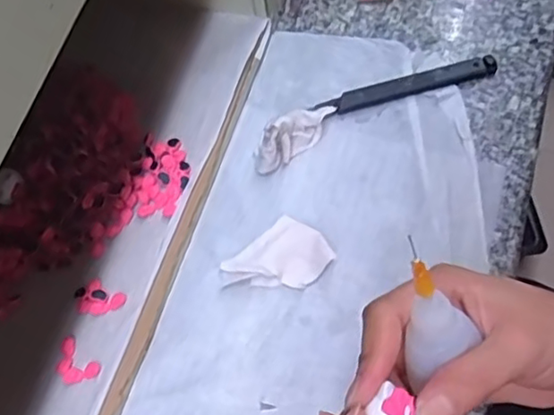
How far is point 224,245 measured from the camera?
432mm

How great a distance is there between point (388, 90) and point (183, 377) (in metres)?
0.26

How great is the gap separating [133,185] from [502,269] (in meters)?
0.26

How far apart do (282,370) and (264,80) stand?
0.766ft

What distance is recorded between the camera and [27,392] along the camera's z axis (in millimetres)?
388

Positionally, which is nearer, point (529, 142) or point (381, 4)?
point (529, 142)

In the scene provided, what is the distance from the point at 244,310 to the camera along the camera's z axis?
1.338 feet

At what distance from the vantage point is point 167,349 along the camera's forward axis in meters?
0.40

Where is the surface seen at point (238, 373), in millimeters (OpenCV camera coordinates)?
(-25, 108, 390)

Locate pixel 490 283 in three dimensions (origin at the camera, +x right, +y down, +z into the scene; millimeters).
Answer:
(88, 32, 251)

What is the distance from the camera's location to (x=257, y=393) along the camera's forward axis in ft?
1.26

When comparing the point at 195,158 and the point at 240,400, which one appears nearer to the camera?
the point at 240,400

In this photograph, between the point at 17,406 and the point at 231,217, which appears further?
the point at 231,217

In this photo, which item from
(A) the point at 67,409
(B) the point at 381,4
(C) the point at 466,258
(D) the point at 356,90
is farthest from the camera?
(B) the point at 381,4

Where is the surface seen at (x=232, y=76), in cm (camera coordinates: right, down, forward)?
(-3.4, -9.7, 46.7)

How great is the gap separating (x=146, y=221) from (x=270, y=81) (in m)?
0.15

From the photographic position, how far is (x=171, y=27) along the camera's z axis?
0.48 m

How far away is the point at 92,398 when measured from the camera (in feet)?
1.24

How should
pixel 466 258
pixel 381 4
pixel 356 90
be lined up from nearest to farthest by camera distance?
1. pixel 466 258
2. pixel 356 90
3. pixel 381 4

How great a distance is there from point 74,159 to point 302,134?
0.536 ft

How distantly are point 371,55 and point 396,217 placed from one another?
0.14 metres

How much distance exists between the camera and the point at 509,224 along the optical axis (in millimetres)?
429

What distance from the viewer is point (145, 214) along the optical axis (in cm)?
43.0
